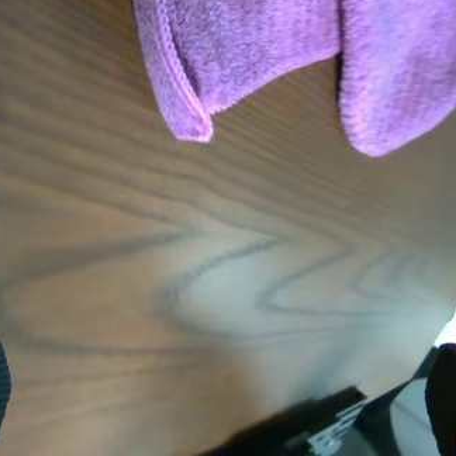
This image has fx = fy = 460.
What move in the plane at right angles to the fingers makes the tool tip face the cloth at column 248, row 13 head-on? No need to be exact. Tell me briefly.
Just 14 mm to the right and 60 mm up.
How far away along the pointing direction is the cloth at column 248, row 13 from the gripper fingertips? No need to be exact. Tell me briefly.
Around 124 mm to go.
